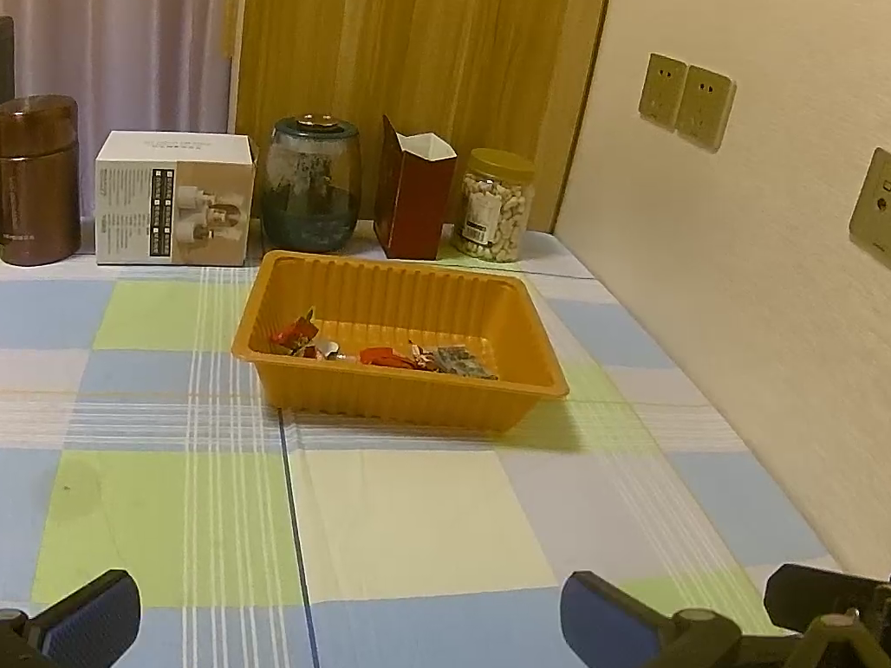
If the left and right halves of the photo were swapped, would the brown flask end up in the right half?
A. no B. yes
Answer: B.
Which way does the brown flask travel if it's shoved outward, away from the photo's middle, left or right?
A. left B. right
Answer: A.
